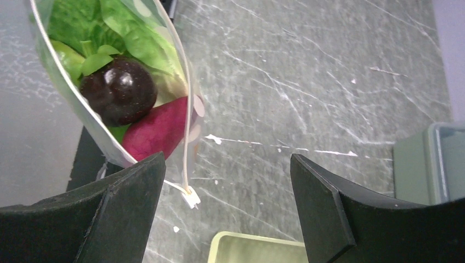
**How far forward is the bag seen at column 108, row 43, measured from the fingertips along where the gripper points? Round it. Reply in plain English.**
Ignoring sideways offset, the bag seen at column 108, row 43 is ahead of the fingertips along the gripper's pointing direction by 4 in.

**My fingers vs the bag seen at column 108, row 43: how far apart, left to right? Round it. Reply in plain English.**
Measured sideways from the fingers, the position of the bag seen at column 108, row 43 is 4 in to the left.

